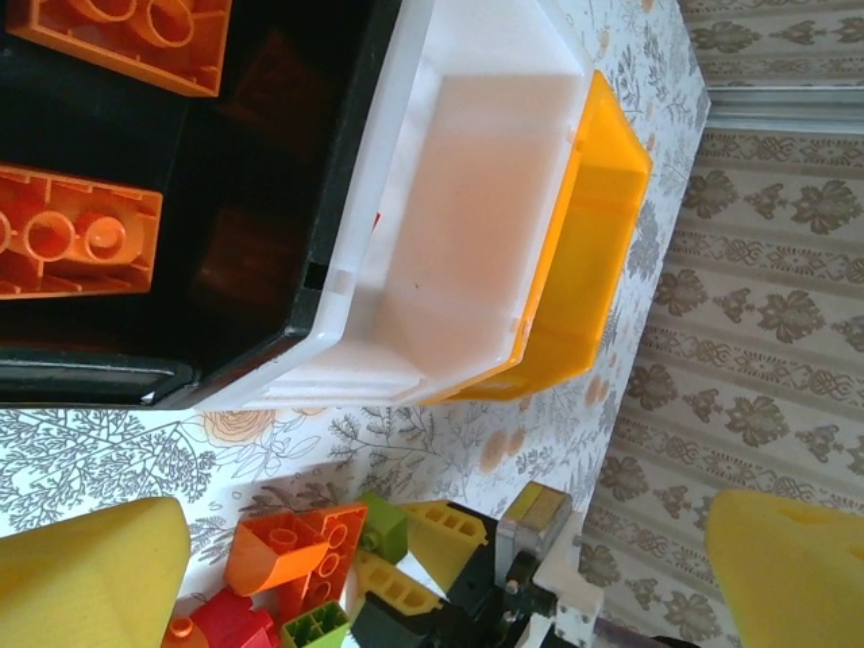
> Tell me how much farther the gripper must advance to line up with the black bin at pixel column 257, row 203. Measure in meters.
0.078 meters.
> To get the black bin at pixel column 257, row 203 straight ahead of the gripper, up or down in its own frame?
It's up in the gripper's frame.
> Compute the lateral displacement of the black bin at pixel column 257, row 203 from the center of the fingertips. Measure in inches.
Looks like 2.1 inches left.
